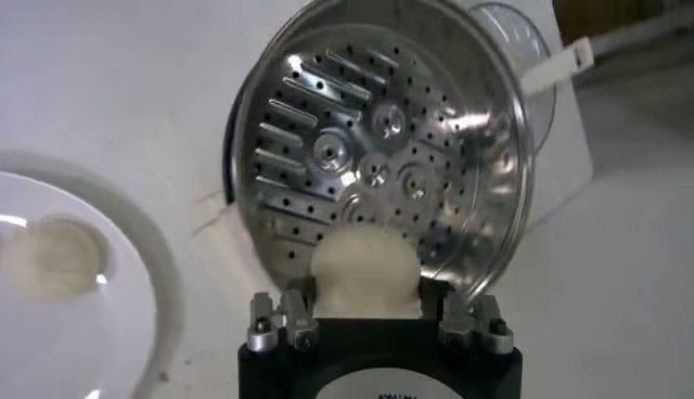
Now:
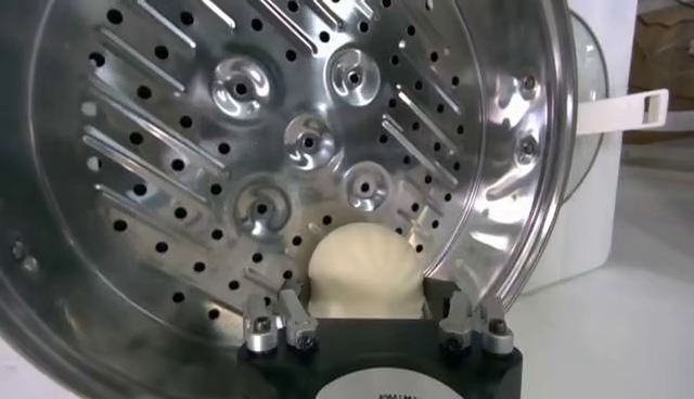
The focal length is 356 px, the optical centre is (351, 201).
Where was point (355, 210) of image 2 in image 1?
[412, 200]
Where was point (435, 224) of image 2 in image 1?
[461, 192]
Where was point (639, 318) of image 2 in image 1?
[626, 209]
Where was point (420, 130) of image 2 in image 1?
[433, 137]
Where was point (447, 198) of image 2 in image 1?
[463, 173]
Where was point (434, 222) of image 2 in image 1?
[460, 191]
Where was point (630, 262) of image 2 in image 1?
[612, 170]
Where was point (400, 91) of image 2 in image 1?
[415, 118]
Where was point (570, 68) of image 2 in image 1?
[512, 76]
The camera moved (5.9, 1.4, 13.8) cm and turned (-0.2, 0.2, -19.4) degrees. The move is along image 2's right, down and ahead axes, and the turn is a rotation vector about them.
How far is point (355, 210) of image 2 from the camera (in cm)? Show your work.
Same point in image 1: (412, 200)
Lens distortion: small
With the camera's turn undone = (412, 200) rotated by (0.2, -0.2, 19.4) degrees = (408, 219)
Parallax in x = 408 − 355 = 53 px
Pixels from centre = 408 − 351 = 57 px
Depth = (focal length × move right − pixels from centre × move ahead) ÷ parallax = (356 × 5.9 − 57 × 13.8) ÷ 53 = (2100.4 − 786.6) ÷ 53 = 1313.8 ÷ 53 = 24.8 cm
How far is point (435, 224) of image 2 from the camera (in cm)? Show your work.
Same point in image 1: (461, 192)
Lens distortion: small
With the camera's turn undone = (461, 192) rotated by (0.2, -0.2, 19.4) degrees = (457, 228)
Parallax in x = 457 − 435 = 22 px
Pixels from centre = 457 − 351 = 106 px
Depth = (focal length × move right − pixels from centre × move ahead) ÷ parallax = (356 × 5.9 − 106 × 13.8) ÷ 22 = (2100.4 − 1462.8) ÷ 22 = 637.6 ÷ 22 = 29.0 cm
